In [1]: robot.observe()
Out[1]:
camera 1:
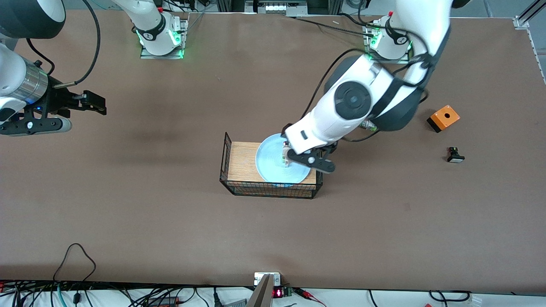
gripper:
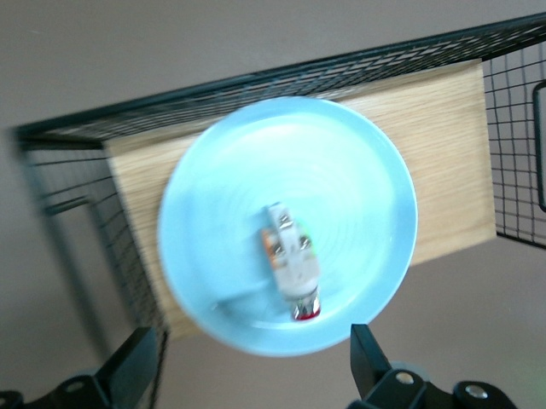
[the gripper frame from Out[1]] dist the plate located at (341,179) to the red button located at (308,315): 101 millimeters
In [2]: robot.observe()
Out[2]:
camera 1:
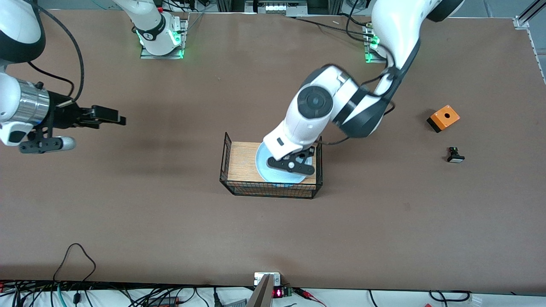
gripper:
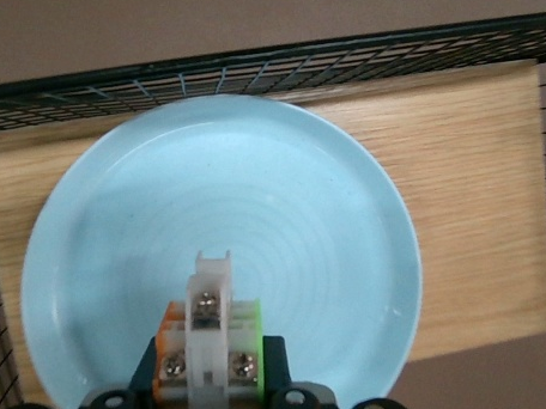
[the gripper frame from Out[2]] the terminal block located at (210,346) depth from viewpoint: 122 millimeters
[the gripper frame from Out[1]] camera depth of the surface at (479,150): 272 millimeters
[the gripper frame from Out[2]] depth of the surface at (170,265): 223 millimeters
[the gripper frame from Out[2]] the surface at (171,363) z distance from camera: 128 millimeters
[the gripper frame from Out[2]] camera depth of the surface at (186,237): 223 millimeters
